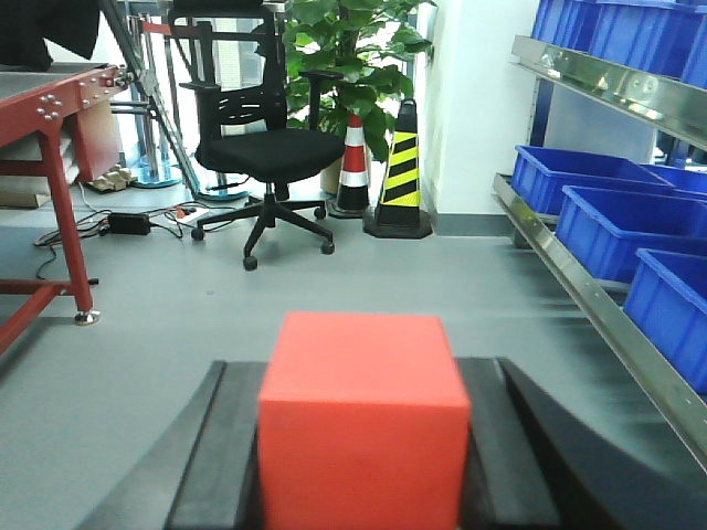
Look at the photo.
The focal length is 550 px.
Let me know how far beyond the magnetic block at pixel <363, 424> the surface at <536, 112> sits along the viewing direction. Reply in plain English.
The depth gap between the magnetic block at pixel <363, 424> and the farther surface at <536, 112> is 2.17m.
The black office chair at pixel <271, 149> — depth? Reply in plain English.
The depth at the black office chair at pixel <271, 149> is 2.24m.
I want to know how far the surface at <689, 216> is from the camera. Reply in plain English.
In camera coordinates, the surface at <689, 216> has a depth of 1.70m.
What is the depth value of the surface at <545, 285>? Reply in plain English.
The camera sees the surface at <545, 285> at a depth of 2.16m.
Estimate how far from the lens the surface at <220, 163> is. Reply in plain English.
Measured from the camera, the surface at <220, 163> is 2.22m away.
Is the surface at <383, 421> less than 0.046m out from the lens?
No
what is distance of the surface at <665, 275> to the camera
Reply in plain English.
Measured from the camera, the surface at <665, 275> is 1.20m away.
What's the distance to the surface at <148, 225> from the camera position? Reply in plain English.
Seen from the camera, the surface at <148, 225> lies at a depth of 2.57m.
